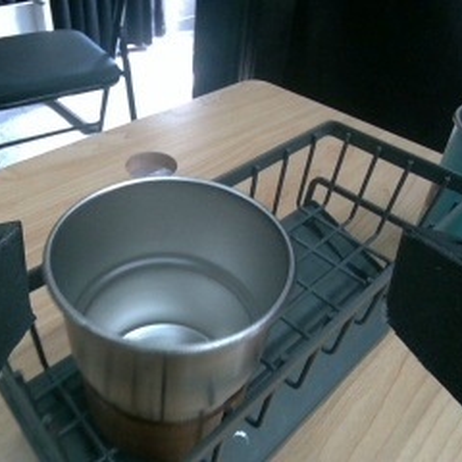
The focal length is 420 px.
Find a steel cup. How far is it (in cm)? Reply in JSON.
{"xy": [170, 297], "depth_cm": 19.2}
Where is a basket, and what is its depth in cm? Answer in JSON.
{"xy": [378, 193], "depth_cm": 37.8}
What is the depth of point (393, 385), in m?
0.237
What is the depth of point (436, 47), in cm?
108.2
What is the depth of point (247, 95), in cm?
52.9
